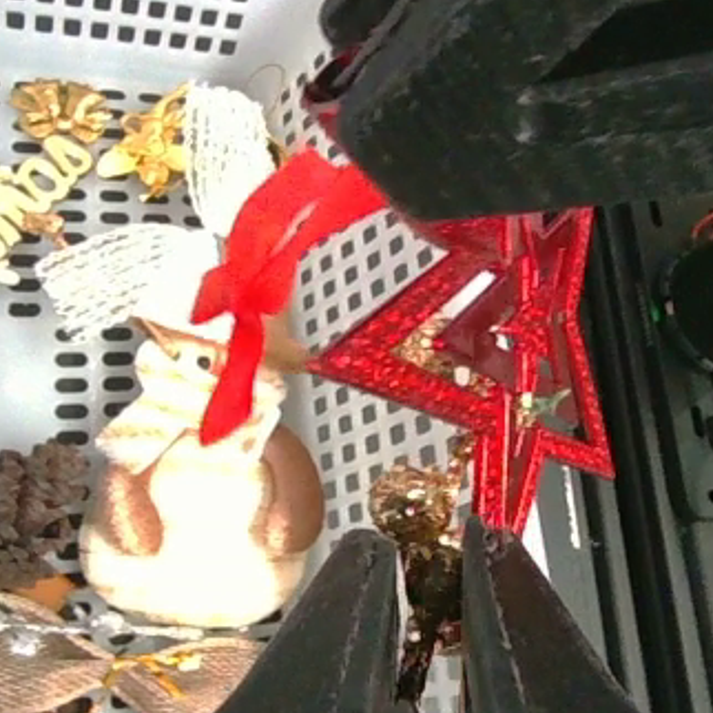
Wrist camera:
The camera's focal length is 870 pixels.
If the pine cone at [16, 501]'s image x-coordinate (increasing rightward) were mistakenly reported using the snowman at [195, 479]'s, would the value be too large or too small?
too large
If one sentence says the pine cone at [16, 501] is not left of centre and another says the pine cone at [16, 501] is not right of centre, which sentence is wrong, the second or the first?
the first
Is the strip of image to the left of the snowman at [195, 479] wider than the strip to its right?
no
